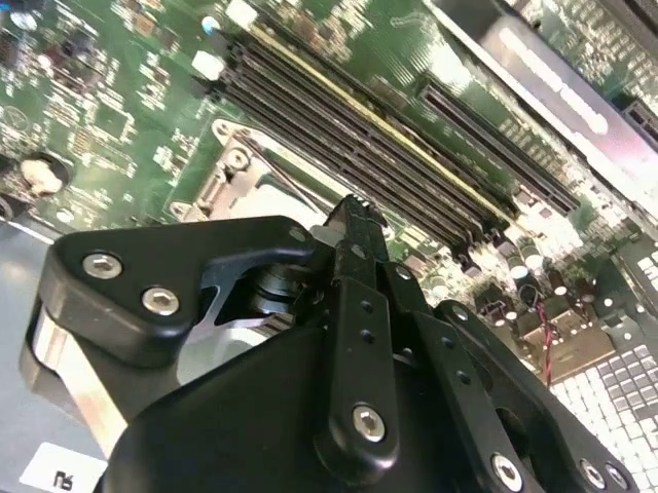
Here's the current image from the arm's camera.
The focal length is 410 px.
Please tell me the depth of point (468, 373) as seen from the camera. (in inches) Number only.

3.3

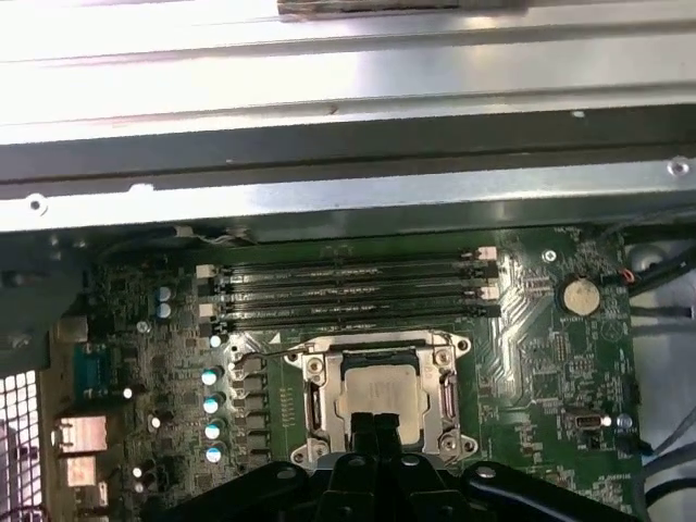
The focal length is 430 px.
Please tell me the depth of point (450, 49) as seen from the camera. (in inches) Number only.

10.7

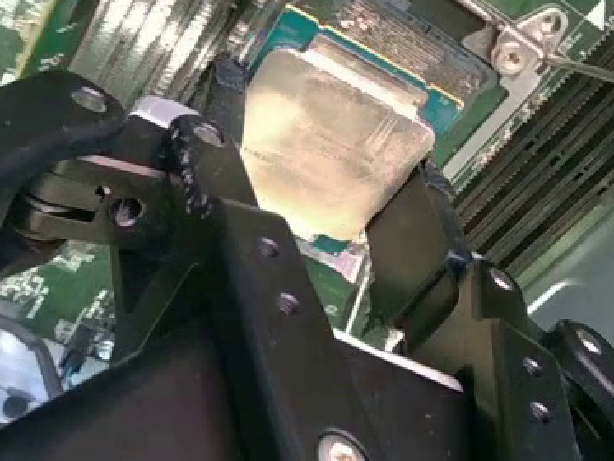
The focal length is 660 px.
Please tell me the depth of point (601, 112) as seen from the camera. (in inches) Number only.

7.4

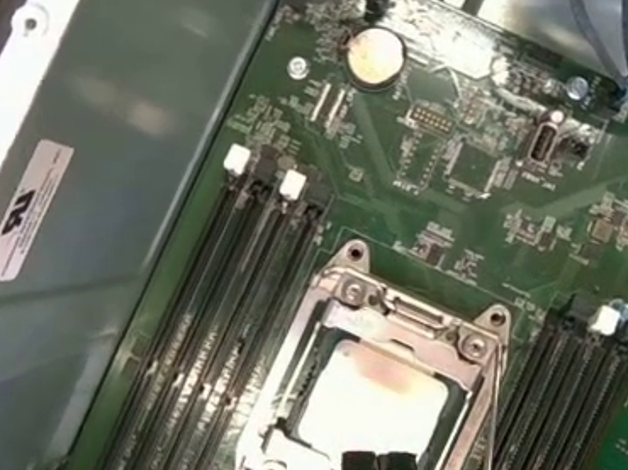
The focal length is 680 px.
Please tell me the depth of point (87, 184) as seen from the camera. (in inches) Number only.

6.2

